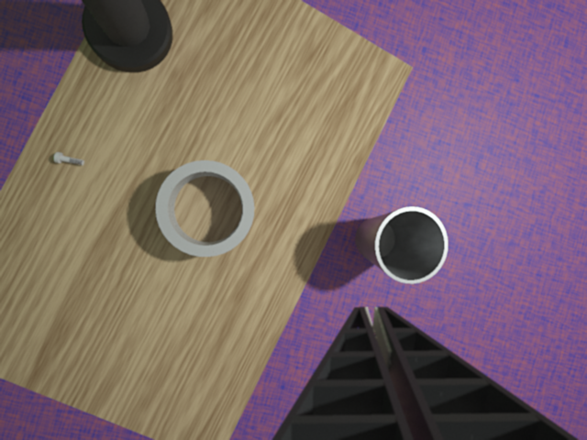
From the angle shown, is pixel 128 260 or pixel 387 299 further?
pixel 387 299

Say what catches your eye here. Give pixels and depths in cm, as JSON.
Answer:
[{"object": "cup", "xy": [404, 244], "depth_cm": 46.7}, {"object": "bolt", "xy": [61, 158], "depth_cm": 42.6}]

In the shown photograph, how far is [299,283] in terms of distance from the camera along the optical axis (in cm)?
47.5

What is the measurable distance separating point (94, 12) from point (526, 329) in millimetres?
603

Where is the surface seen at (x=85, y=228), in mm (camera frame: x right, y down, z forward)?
(-227, 10, 439)

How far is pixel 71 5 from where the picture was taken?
0.433 meters

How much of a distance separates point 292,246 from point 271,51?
22.8cm

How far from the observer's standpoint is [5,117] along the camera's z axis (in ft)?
1.395

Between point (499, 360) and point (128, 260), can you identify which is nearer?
point (128, 260)

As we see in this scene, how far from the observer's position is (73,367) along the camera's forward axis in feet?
1.441

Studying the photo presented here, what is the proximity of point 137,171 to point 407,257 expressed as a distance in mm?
316

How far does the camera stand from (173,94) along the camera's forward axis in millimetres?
450

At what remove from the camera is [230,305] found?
0.464 m

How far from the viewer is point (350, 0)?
0.479 metres

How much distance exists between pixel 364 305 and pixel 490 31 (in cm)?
38.0

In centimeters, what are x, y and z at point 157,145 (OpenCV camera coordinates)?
(-15.2, -8.4, 44.8)

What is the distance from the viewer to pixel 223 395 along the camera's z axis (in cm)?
46.4
